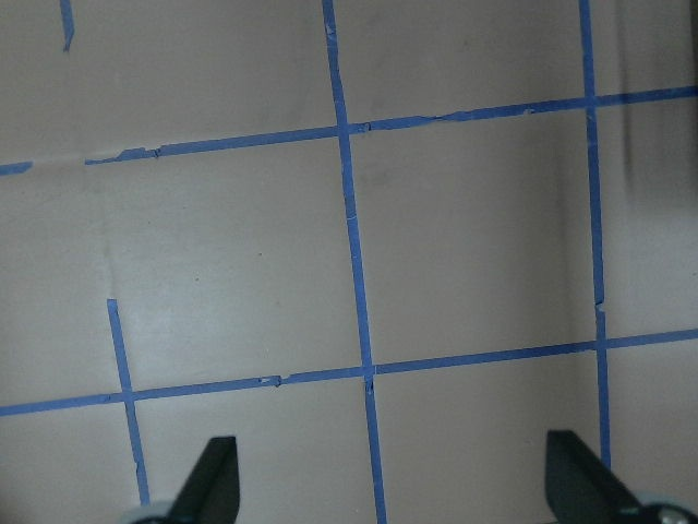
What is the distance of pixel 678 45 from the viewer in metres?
0.48

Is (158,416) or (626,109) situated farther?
(158,416)

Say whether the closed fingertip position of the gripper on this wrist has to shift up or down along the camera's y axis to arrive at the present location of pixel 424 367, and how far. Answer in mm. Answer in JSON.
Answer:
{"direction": "down", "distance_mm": 50}

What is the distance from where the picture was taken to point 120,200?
0.49 meters

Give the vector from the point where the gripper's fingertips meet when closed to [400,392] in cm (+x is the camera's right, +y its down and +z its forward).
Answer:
(3.9, 7.7, 36.3)

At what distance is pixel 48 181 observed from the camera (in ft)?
1.61

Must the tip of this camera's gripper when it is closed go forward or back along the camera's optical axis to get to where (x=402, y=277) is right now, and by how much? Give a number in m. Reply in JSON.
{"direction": "forward", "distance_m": 0.347}

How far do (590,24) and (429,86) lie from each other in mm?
162

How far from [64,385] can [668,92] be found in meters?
0.67

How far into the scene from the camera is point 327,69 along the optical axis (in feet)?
1.58

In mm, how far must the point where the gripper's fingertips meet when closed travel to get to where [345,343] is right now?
357

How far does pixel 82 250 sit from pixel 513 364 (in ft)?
1.47

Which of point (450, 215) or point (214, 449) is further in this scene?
point (450, 215)

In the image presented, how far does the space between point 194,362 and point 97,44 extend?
1.052 ft

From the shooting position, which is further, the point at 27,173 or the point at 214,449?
the point at 27,173

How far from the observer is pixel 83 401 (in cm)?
52.1

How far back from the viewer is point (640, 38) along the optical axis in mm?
477

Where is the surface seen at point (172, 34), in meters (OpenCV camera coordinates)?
(-0.167, -0.214, 0.475)

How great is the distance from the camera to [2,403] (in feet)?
1.71

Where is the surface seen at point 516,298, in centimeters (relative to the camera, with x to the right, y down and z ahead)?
(16.6, 3.7, 51.0)

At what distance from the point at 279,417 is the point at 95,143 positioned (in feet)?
1.07

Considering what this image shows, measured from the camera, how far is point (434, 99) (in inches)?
19.07

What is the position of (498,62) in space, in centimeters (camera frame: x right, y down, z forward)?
(14.0, -18.9, 48.0)

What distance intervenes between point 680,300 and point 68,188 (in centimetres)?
61.8

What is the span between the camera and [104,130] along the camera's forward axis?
19.14 inches
